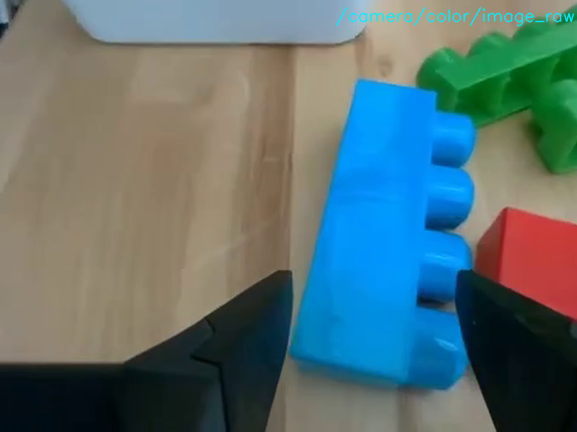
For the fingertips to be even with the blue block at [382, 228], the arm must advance 3.6 cm.
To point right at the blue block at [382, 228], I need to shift 0.6 cm to the right and 0.2 cm up.
